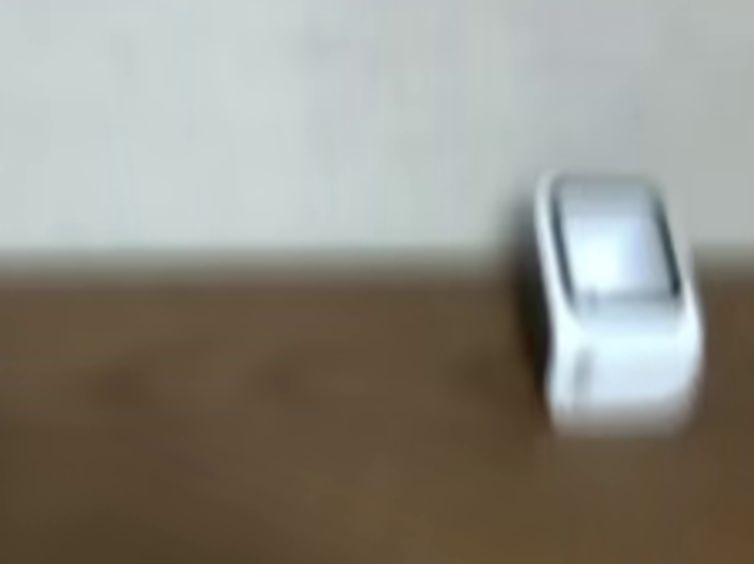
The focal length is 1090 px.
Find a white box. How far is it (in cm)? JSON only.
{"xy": [618, 285], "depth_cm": 61.4}
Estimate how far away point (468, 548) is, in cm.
55.8
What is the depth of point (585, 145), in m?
0.655
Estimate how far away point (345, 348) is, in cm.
63.5
